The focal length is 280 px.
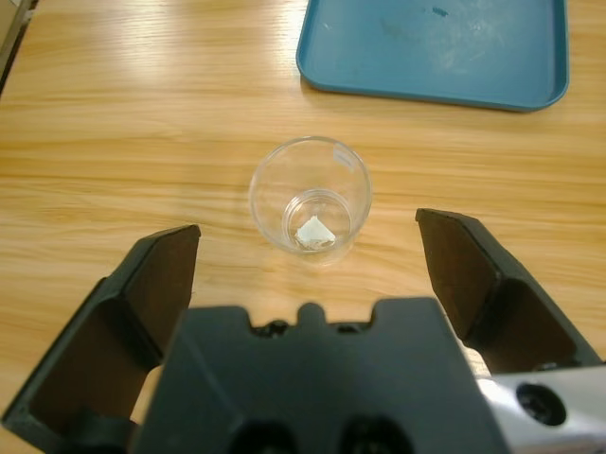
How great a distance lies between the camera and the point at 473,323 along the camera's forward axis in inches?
3.24

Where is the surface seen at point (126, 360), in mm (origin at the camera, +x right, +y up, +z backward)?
(-50, -31, -76)

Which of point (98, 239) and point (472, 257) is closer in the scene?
point (472, 257)

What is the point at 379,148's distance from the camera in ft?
0.828

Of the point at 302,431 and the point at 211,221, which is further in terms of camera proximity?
the point at 211,221

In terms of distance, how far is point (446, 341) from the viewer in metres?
0.050

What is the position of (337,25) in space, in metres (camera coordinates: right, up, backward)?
(0.028, 0.220, -0.279)

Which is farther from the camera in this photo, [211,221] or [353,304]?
[211,221]

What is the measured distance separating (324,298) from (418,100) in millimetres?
198

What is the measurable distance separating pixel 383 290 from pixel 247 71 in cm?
25.2

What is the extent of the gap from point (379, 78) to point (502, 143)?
0.404 feet

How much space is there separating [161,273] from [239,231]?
0.168 m

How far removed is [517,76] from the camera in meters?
0.247

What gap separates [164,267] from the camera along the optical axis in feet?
0.297

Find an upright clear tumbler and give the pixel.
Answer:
(310, 199)

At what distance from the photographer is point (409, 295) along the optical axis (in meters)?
0.229

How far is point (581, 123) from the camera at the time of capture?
0.235m

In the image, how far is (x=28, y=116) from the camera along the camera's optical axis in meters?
0.308
